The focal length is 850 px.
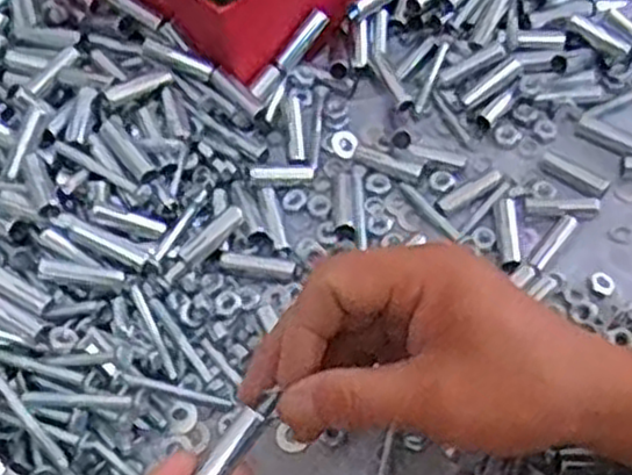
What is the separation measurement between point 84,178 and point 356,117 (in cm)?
15.5

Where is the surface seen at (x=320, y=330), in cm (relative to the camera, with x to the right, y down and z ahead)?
(0.2, 3.6, 32.0)

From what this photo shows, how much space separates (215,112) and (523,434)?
0.265m

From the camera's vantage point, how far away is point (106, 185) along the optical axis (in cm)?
44.2

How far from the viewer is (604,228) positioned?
0.443 meters

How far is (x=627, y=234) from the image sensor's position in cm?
44.0

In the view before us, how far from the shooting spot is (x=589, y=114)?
477 mm

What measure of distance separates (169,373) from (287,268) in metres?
0.080

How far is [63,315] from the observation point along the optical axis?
0.413 meters

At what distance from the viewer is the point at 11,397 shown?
38.8cm

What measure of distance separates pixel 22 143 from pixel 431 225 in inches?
8.45

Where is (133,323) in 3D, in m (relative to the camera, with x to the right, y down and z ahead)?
(-0.089, 0.043, 0.420)

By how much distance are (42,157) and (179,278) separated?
0.093 m

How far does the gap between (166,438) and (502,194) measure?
21.5 cm

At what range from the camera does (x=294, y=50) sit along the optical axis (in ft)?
1.629

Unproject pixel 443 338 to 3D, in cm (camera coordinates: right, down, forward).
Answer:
(4.6, 3.7, 30.1)

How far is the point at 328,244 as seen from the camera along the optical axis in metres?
0.448

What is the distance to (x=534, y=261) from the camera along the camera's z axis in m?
0.434
